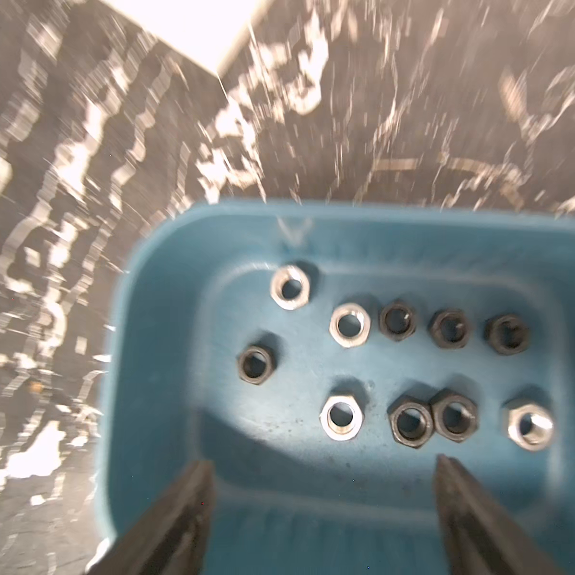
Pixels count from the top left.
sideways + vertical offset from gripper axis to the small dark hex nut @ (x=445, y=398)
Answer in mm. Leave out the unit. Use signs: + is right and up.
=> [67, -44]
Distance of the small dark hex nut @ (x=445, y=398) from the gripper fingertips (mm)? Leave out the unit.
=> 111
